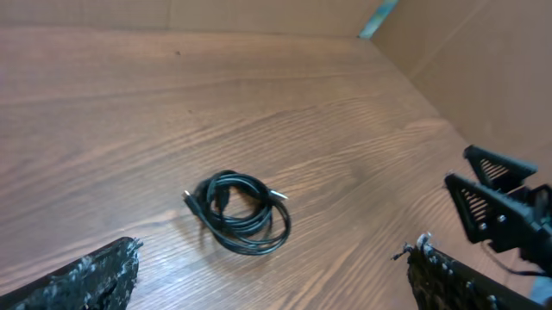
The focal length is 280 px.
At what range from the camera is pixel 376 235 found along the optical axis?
0.481 m

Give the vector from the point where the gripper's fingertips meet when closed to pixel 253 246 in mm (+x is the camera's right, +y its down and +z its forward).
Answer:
(-26, 73, 230)

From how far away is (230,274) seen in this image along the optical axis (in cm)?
34.4

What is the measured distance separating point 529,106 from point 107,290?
1.001 m

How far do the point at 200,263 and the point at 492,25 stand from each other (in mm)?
948

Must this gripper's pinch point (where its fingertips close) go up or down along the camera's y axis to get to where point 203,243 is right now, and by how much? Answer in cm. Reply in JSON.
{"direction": "down", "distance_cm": 7.7}

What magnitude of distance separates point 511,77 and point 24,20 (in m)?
1.084

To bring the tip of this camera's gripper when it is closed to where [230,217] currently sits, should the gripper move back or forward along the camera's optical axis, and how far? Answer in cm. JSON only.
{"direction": "forward", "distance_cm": 26.6}

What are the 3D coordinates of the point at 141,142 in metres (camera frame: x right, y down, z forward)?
(-0.192, -0.018, 0.398)

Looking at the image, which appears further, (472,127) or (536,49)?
(472,127)

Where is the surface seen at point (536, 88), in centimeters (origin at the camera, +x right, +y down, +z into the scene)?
(68.1, -17.6, 72.9)

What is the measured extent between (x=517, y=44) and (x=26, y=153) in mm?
1061

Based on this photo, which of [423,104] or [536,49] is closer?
[536,49]

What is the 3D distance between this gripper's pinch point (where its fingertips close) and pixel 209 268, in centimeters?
27.6

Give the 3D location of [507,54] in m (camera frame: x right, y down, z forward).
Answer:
(0.629, -0.275, 0.755)

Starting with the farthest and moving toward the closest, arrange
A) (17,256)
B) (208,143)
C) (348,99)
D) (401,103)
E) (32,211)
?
(401,103)
(348,99)
(208,143)
(32,211)
(17,256)

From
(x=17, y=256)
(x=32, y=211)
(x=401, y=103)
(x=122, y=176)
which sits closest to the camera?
(x=17, y=256)

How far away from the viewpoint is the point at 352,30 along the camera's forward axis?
942 millimetres

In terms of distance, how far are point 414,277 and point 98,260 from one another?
0.096 m

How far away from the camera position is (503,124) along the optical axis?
31.39 inches

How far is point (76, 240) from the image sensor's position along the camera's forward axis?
29.7 centimetres

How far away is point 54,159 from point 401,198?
578 mm

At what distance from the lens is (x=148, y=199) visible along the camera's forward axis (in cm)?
35.5

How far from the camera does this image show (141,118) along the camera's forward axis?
422mm

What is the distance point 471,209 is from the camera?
31.9 centimetres

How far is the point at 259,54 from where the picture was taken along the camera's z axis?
25.81 inches

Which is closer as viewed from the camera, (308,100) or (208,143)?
(208,143)
